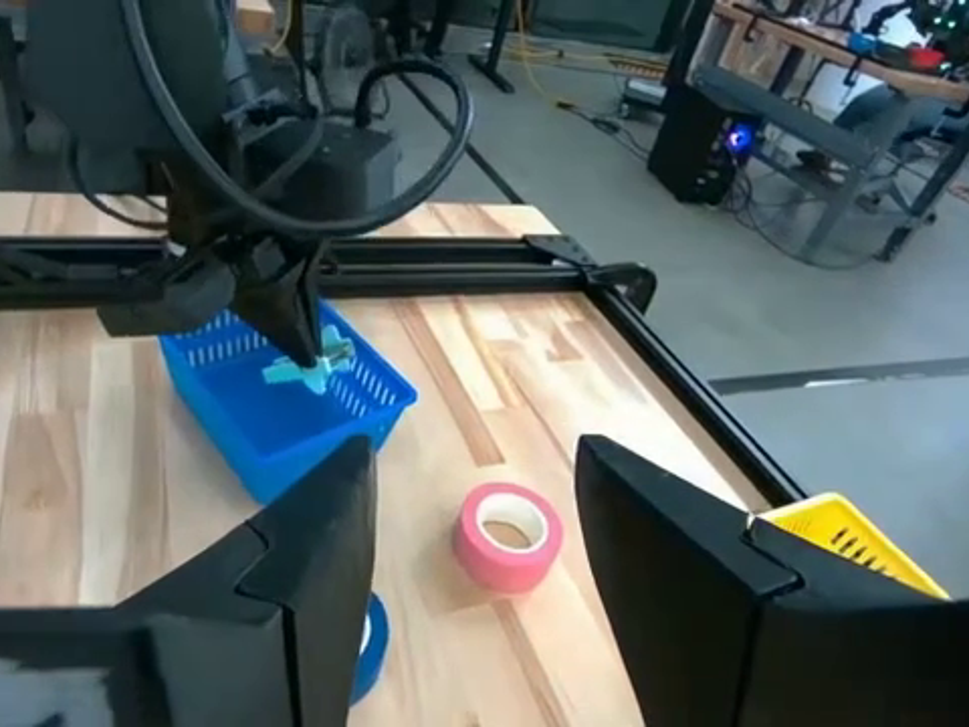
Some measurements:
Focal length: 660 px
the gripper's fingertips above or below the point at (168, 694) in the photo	above
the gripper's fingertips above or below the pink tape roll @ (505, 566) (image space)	above
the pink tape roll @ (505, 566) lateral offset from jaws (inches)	1.2 to the right
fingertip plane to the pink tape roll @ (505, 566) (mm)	204
